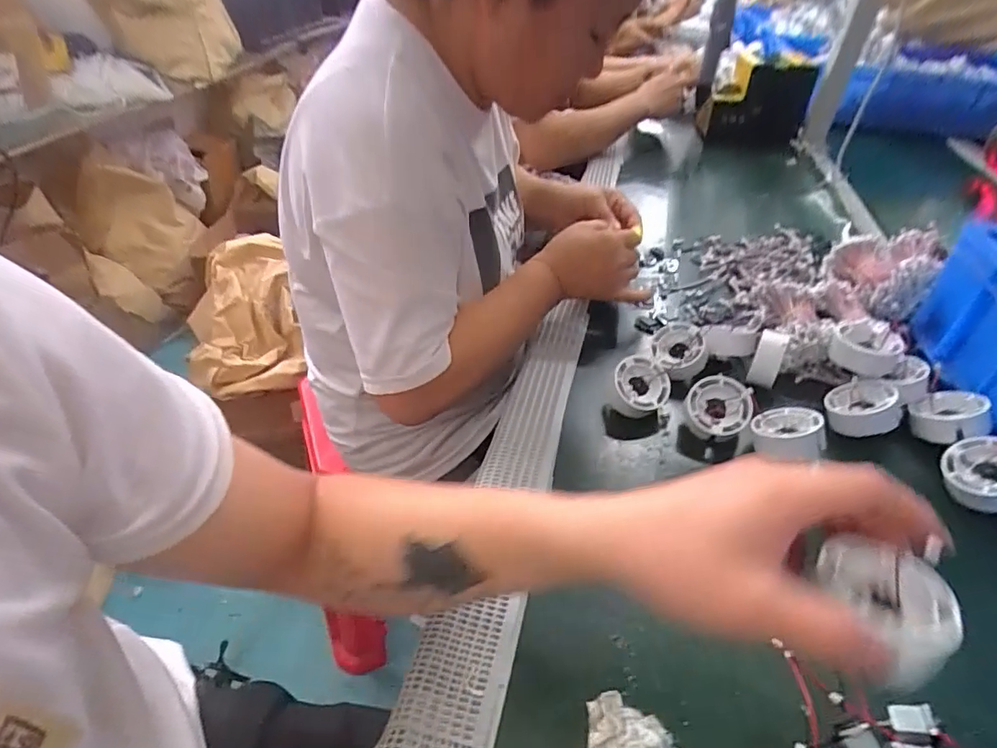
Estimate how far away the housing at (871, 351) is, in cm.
50.9
